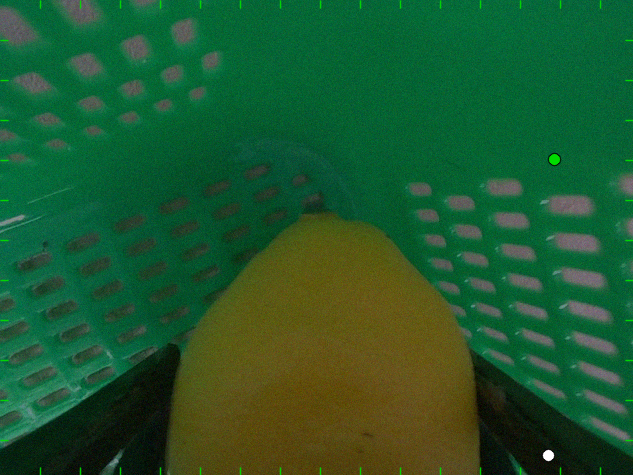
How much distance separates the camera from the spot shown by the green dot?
65 mm.

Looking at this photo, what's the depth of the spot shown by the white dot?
59 mm.

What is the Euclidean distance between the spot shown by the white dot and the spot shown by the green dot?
47 mm.

